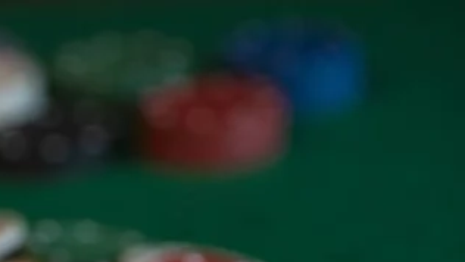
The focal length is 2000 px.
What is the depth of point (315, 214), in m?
0.546
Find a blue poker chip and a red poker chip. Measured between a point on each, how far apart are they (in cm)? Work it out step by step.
Blue poker chip: at (302, 64), depth ≈ 61.0 cm
Red poker chip: at (215, 124), depth ≈ 57.2 cm
Gap in the image plane ≈ 3.7 cm
Depth gap = 61.0 − 57.2 = 3.8 cm
Distance = √(gap in the image plane² + depth gap²) = √(3.7² + 3.8²) = 5.3 cm
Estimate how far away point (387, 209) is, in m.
0.547
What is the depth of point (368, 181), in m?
0.565
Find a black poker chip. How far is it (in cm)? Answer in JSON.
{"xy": [56, 142], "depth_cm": 57.5}
